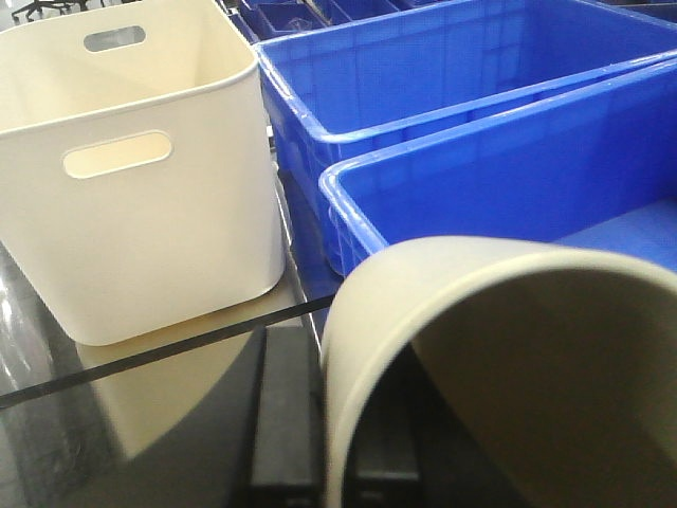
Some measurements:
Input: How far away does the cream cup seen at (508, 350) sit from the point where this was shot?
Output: 150mm.
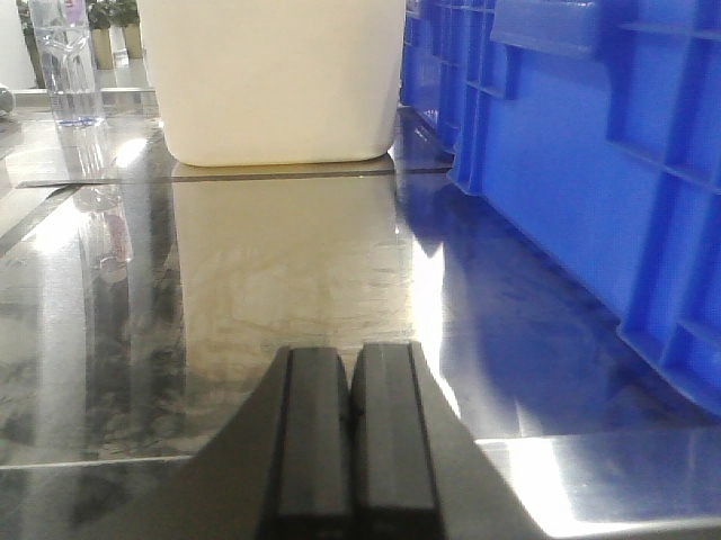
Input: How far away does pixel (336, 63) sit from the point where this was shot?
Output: 488mm.
